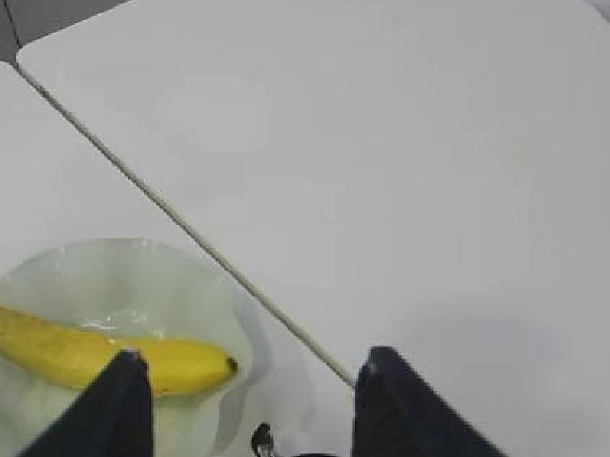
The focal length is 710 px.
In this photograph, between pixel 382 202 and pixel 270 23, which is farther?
pixel 270 23

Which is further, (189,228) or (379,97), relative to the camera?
(379,97)

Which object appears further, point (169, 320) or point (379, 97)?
point (379, 97)

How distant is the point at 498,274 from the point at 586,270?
0.242 ft

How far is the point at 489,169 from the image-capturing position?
2.331ft

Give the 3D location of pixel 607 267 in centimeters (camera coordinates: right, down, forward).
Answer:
(25.7, 3.3, 62.7)

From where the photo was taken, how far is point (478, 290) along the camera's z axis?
609 mm

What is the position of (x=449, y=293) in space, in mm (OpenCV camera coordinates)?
(121, 55, 607)

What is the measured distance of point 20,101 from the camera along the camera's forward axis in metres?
0.777

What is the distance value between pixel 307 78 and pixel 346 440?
1.451 feet

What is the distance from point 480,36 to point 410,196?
0.973 ft

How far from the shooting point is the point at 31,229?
649 mm

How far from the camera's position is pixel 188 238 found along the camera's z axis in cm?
64.6

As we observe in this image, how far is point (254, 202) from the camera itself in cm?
67.8

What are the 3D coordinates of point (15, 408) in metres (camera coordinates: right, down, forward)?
(-0.216, 0.134, 0.517)

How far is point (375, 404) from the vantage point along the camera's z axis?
0.337 feet

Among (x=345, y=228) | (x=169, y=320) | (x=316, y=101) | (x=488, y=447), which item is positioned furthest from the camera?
(x=316, y=101)

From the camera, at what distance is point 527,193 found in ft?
2.254

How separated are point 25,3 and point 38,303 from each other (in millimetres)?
1098

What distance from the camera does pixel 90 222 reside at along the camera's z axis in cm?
65.6

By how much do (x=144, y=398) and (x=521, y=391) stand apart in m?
0.487

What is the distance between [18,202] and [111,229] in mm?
104

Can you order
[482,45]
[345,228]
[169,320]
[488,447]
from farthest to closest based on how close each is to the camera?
[482,45] → [345,228] → [169,320] → [488,447]
